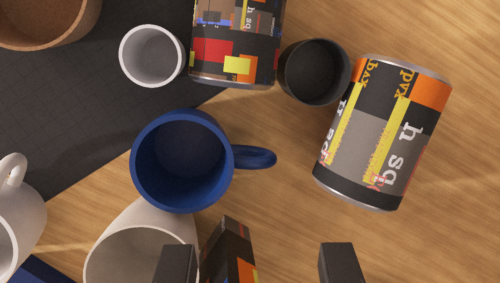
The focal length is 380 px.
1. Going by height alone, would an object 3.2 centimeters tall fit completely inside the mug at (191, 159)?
Yes.
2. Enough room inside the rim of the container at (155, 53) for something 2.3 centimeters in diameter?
Yes.
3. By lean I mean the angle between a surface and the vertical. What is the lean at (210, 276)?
0 degrees.
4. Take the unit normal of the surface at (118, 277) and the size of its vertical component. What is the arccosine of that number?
84 degrees.
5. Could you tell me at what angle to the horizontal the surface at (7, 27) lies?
83 degrees.
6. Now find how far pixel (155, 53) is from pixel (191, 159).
9.3 centimeters.
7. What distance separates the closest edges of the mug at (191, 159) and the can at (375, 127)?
3.4 centimeters.
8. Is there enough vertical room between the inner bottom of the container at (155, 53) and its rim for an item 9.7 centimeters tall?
No.
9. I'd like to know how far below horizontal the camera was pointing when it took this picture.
76 degrees.
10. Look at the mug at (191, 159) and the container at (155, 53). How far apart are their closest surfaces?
2.0 centimeters.
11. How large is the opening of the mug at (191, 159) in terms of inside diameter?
6.5 centimeters.
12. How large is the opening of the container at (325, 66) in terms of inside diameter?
4.9 centimeters.
